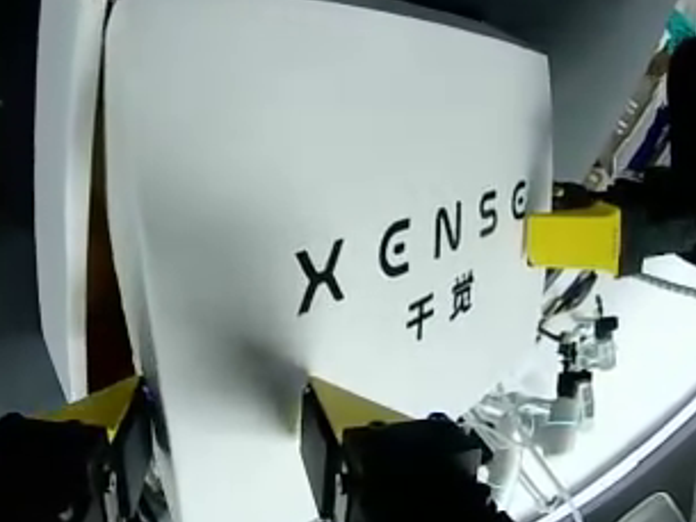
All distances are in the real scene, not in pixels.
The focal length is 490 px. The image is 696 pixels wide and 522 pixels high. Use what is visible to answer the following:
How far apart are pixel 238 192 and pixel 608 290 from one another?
16.659ft

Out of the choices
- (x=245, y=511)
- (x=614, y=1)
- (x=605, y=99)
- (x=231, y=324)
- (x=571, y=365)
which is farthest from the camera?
(x=571, y=365)

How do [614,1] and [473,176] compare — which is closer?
[473,176]

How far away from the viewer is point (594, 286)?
4454 mm

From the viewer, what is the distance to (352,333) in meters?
0.135

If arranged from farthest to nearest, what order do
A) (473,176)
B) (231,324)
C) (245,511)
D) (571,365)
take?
1. (571,365)
2. (473,176)
3. (245,511)
4. (231,324)

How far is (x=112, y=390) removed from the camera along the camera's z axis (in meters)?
0.091

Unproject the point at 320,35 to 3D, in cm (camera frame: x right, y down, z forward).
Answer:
(-0.4, -4.9, 9.7)

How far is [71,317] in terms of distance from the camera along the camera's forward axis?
0.104m

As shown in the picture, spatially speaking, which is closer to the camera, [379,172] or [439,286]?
[379,172]

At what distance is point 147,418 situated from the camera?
0.099 metres

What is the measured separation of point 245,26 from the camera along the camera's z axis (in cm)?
8.3

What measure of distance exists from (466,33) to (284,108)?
0.275 feet

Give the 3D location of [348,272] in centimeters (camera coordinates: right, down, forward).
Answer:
(0.0, 0.3, 12.6)

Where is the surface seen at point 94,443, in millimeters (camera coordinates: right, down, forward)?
(-40, 32, 68)

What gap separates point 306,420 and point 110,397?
45mm

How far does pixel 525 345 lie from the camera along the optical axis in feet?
0.905

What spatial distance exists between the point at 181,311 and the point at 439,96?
0.097 metres

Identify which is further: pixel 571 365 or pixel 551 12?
pixel 571 365

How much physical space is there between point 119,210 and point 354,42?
0.218 ft

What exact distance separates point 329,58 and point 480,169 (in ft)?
0.284

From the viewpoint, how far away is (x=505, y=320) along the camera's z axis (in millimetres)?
232

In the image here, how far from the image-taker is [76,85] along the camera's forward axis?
71 millimetres
